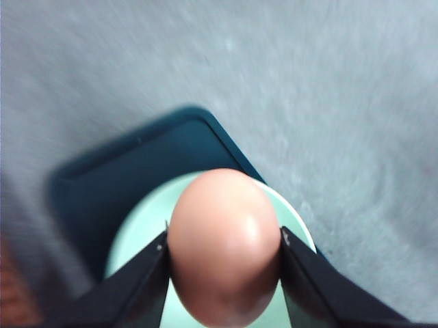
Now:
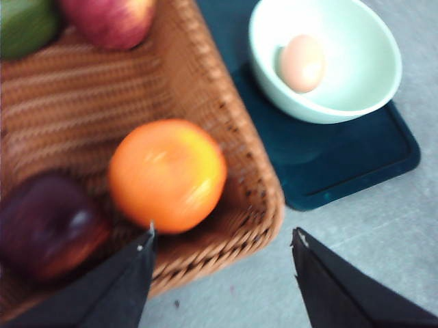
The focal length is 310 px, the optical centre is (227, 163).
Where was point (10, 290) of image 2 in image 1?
out of view
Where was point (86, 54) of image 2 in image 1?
out of view
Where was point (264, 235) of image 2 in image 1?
out of view
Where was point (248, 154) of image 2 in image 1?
out of view
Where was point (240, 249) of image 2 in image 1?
out of view
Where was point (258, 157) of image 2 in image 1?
out of view
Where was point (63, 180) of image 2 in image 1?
out of view
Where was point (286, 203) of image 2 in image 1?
out of view
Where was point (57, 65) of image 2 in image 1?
out of view
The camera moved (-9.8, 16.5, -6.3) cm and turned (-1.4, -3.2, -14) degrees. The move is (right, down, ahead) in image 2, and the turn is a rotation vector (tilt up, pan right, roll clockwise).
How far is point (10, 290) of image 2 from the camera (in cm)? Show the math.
In image 1: out of view, so can't triangulate
Depth by eye ~ 18.7 cm
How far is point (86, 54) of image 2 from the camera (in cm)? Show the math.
In image 1: out of view, so can't triangulate
Depth by eye ~ 27.3 cm
